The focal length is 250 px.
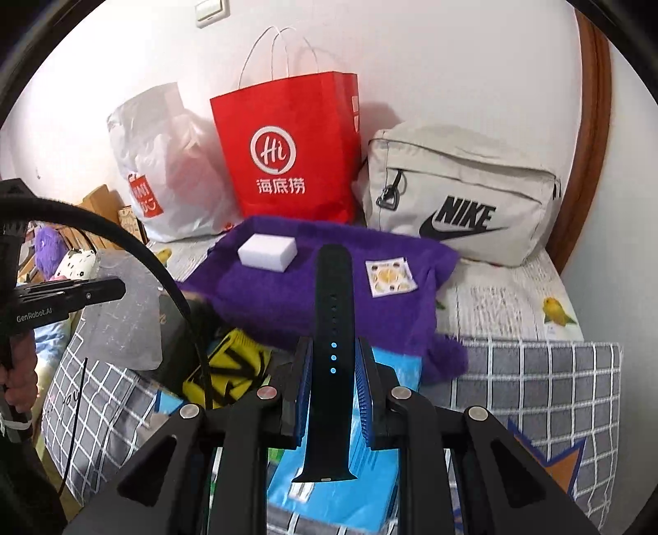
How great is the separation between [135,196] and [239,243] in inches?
10.90

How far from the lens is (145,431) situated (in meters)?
0.199

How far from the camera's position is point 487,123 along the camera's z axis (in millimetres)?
355

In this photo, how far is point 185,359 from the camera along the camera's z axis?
0.790 feet

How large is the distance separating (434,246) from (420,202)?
6.7 centimetres

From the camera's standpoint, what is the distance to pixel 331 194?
392mm

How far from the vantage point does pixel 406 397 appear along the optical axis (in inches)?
2.89

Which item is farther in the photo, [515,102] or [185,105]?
[185,105]

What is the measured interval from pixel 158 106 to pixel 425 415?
0.520m

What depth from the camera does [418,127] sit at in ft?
1.088

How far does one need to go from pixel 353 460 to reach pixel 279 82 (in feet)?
1.464

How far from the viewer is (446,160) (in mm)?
317

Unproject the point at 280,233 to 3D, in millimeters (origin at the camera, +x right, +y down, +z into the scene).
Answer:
(-94, -81, 432)

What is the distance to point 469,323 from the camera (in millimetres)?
290

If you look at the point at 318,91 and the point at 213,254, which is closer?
the point at 318,91

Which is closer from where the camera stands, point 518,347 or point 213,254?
point 518,347

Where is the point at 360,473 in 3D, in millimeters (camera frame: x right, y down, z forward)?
(18, 134, 138)
